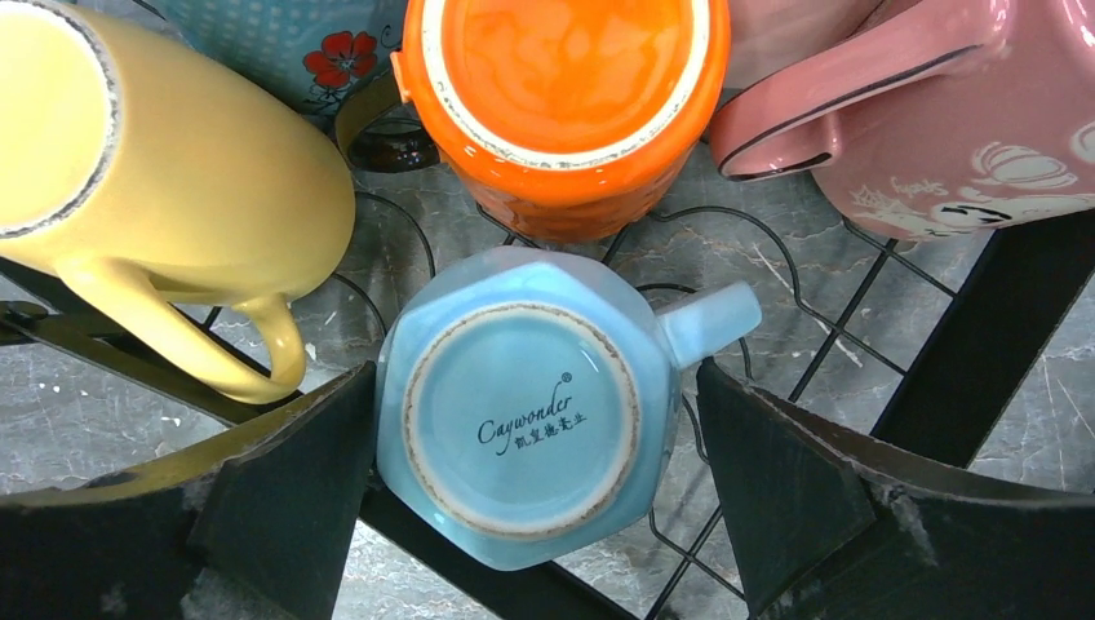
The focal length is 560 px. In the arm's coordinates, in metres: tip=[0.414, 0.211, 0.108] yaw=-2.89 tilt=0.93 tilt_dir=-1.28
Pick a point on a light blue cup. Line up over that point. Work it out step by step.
Light blue cup: at (533, 358)
Spot straight below the gripper: (538, 374)
Error right in the image: about 0.001 m
Error up in the image: about 0.006 m
Image right, in the arm's axes = (cos(yaw), sin(yaw)) = (cos(-2.89), sin(-2.89)) = (-0.969, -0.249)
Image up, in the arm's axes = (-sin(yaw), cos(yaw)) = (0.249, -0.969)
Move = error right * image right + error up * image up = 0.001 * (-0.969, -0.249) + 0.006 * (0.249, -0.969) = (0.001, -0.006) m
Goal = tip + move = (0.414, 0.211) + (0.001, -0.006) = (0.415, 0.205) m
Length of the move = sqrt(0.001^2 + (-0.006)^2) = 0.006 m
Already lined up (within 0.02 m)? 0.006 < 0.02, so yes
